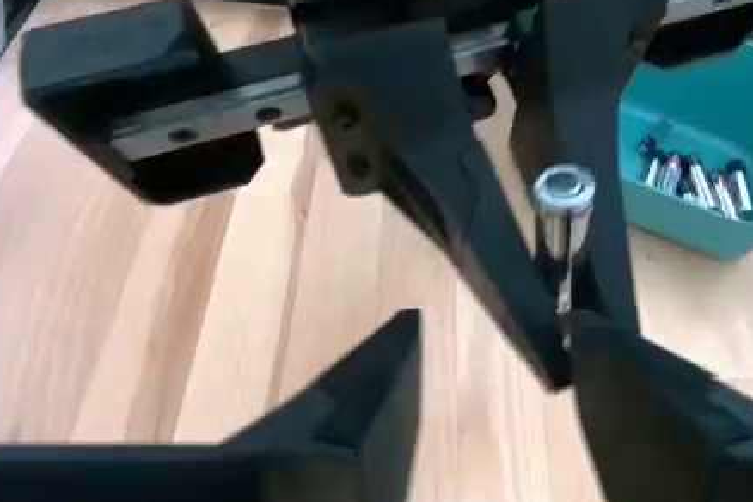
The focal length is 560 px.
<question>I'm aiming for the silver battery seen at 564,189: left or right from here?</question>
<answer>Pretty sure it's right.</answer>
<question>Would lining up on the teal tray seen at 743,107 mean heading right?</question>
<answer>yes</answer>
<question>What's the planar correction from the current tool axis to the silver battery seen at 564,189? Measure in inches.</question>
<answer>It's 0.5 in right and 1.0 in up in the gripper's frame.</answer>
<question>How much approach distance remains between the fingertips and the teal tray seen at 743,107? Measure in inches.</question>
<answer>It's 12.8 in.</answer>
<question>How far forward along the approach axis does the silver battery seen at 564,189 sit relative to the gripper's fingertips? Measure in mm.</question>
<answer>Something like 8 mm.</answer>
